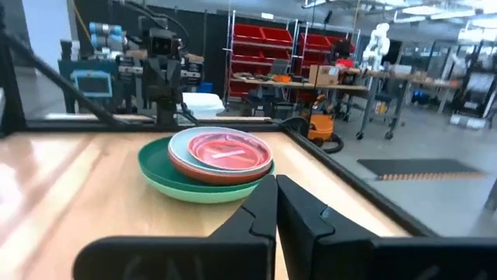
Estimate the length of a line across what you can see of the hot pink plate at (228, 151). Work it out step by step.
Physical size ≈ 14.9 cm
Opposite edges: (189, 151), (269, 151)
Size in the image = 269 - 189 = 80 px
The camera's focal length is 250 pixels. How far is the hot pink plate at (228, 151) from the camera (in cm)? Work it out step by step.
Distance from the camera = focal length × physical size / size in the image = 250 × 14.9 / 80 = 46.6 cm
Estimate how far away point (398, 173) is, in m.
2.699
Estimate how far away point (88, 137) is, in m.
0.615
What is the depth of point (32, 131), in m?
0.616
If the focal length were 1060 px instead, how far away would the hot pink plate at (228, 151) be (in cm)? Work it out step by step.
Distance from the camera = focal length × physical size / size in the image = 1060 × 14.9 / 80 = 197.4 cm
